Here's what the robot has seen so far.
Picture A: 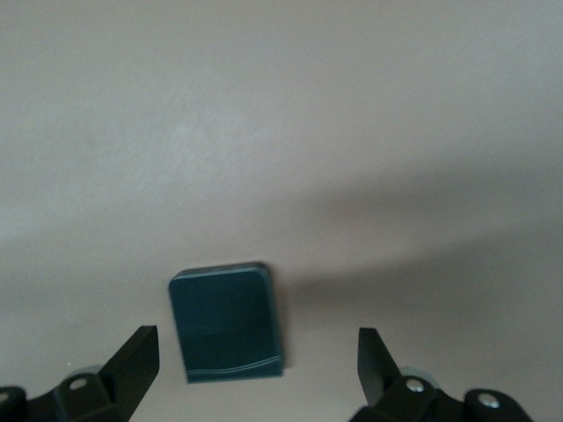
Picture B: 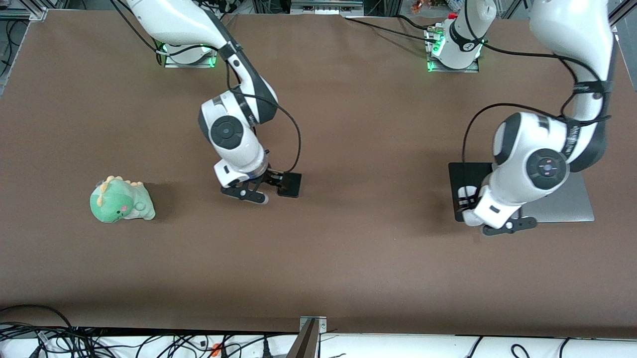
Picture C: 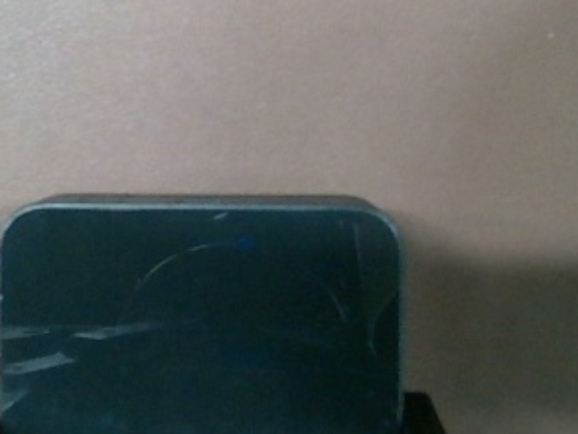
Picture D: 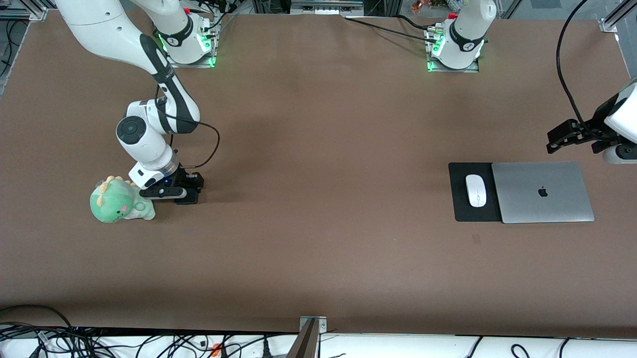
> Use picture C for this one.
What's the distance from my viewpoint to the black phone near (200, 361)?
13.8 cm
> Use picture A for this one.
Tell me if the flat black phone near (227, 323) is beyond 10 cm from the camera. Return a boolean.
true
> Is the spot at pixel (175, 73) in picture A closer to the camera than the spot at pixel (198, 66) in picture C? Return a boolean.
false
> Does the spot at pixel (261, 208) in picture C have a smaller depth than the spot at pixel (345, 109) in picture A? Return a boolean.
true
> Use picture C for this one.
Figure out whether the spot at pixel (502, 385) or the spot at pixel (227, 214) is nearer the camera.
the spot at pixel (227, 214)
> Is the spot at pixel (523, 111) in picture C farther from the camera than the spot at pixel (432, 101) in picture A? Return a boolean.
false
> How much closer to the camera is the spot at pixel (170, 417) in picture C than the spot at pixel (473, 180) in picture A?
8.9 cm
